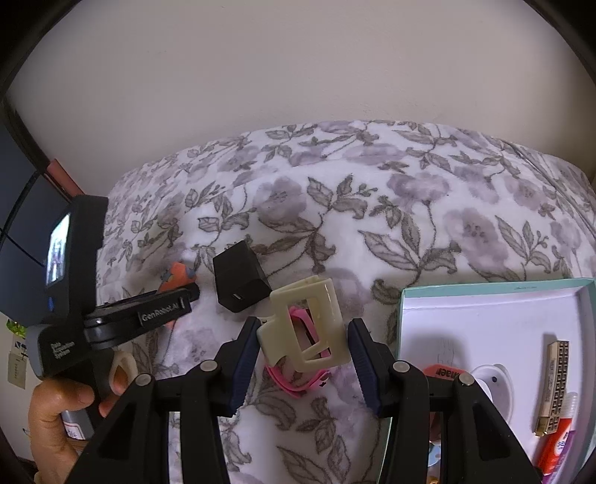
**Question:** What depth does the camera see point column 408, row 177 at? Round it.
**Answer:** 22 cm.

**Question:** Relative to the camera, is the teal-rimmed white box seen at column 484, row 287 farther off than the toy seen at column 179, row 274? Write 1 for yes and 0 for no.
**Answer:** 0

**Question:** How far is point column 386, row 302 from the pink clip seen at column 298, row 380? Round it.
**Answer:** 9 cm.

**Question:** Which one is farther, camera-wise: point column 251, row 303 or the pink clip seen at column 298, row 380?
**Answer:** Point column 251, row 303.

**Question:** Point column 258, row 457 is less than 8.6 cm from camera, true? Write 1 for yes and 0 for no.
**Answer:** 0

